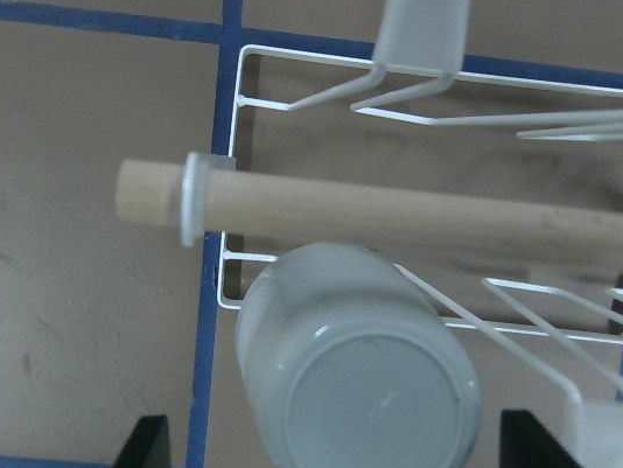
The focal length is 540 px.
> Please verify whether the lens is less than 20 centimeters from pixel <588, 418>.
yes
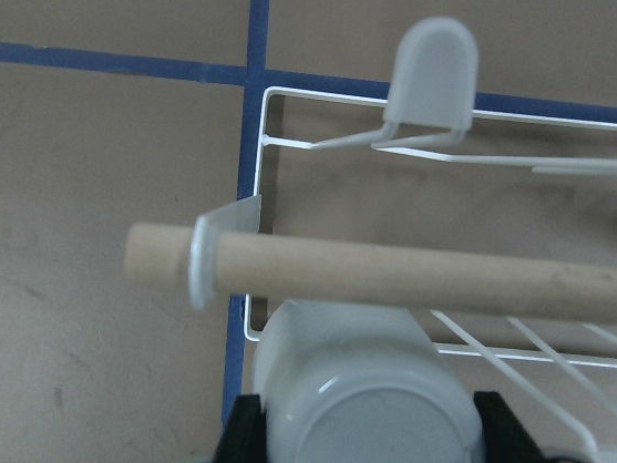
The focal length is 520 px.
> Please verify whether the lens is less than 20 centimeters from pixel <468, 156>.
no
